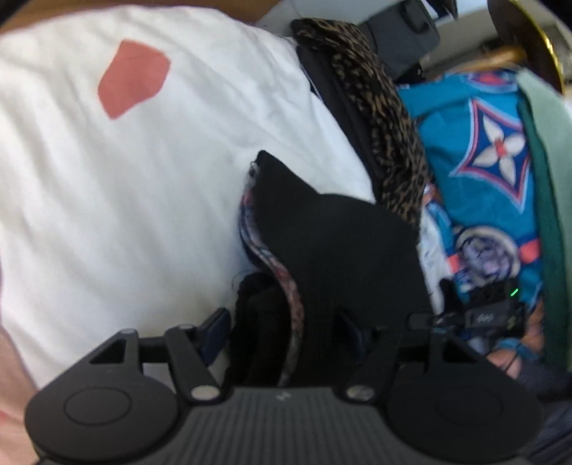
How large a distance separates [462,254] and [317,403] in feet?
1.965

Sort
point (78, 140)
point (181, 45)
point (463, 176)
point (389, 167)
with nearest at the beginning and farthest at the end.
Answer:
point (78, 140) < point (181, 45) < point (389, 167) < point (463, 176)

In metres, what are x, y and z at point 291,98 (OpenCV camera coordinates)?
(0.010, -0.157, 0.241)

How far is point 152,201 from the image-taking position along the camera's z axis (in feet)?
0.441

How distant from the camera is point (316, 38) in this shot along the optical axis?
24.1cm

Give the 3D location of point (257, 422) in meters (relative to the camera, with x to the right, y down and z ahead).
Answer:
(-0.005, 0.037, 0.049)

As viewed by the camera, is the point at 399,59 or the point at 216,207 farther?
the point at 399,59

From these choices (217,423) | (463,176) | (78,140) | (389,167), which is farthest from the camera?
(463,176)

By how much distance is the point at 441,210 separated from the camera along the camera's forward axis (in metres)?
0.513

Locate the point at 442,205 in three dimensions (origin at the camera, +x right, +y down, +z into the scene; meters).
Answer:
(0.360, -0.103, 0.507)

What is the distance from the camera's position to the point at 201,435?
4.4 cm

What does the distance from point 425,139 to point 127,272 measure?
525mm

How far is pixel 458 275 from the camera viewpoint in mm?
499

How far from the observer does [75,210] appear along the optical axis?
103 millimetres

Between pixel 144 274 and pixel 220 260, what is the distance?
0.160 feet

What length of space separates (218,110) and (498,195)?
52.9 centimetres

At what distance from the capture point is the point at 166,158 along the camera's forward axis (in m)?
0.145

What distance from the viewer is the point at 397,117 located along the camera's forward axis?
251mm

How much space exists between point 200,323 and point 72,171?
0.365 feet

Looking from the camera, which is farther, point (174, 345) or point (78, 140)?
point (78, 140)

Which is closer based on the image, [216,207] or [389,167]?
[216,207]

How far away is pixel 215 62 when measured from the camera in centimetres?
18.0

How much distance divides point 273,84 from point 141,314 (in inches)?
9.09
